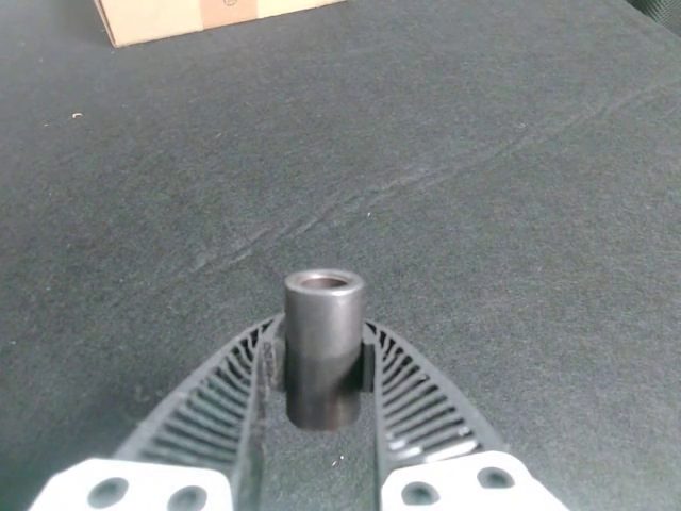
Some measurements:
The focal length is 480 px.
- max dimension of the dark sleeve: 1.6in
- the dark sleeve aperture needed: 0.8in
